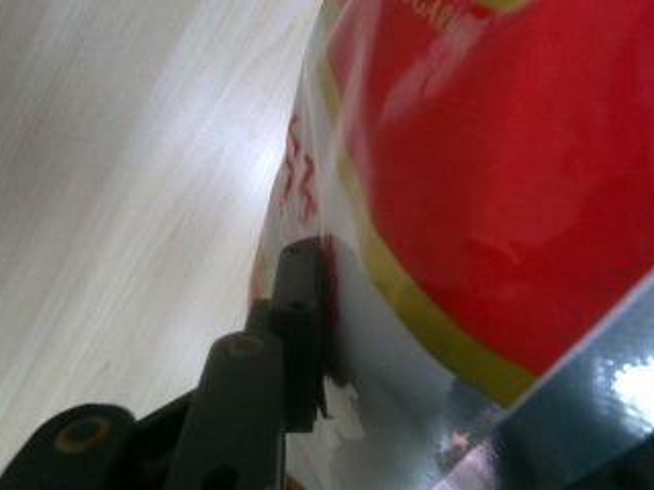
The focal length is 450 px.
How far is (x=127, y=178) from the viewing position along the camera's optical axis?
224 mm

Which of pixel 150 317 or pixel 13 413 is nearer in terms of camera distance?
pixel 13 413

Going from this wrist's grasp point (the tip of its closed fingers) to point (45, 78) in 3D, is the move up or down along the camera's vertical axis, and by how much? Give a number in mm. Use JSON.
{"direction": "up", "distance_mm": 69}

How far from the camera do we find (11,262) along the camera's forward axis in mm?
193

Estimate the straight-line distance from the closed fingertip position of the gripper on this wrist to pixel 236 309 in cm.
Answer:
33.3

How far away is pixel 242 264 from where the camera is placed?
386mm

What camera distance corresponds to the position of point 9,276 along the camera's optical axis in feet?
0.644

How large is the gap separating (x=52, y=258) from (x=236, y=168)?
0.421ft

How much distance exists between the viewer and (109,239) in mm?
236

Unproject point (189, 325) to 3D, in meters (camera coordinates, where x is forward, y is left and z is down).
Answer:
(0.365, 0.114, 0.067)

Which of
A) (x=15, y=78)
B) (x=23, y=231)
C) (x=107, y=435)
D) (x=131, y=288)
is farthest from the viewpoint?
(x=131, y=288)

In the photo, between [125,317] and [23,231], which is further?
[125,317]

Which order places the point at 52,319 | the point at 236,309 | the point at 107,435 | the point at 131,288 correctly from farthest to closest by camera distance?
1. the point at 236,309
2. the point at 131,288
3. the point at 52,319
4. the point at 107,435

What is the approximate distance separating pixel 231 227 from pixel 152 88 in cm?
14.5

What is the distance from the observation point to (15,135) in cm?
16.6

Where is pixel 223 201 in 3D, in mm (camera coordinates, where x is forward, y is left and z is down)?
(309, 72, -31)

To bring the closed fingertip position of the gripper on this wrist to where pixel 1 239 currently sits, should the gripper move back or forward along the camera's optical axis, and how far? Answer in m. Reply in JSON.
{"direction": "forward", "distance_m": 0.071}

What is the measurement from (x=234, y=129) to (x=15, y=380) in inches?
7.31

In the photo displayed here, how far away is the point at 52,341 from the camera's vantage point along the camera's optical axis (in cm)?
24.1

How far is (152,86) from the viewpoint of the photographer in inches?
8.13

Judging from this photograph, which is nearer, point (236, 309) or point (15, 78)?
point (15, 78)

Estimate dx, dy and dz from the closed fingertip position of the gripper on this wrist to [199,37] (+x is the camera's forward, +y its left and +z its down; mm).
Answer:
(102, 69, -108)

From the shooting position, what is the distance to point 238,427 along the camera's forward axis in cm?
5.5

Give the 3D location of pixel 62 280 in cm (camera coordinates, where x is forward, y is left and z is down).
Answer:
(22.4, 13.5, 1.8)

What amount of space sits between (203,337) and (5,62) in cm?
28.9

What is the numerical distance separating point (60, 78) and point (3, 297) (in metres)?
0.104

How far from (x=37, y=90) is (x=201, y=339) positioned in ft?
0.899
